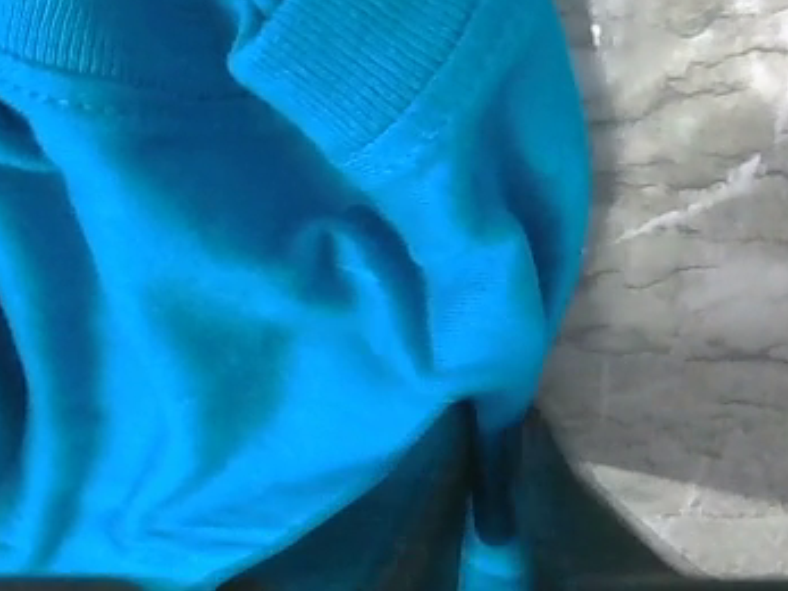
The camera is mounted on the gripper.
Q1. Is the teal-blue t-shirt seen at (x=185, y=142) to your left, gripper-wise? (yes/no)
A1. Yes.

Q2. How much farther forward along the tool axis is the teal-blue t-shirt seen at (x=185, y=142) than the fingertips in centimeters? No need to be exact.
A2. 1 centimeter.

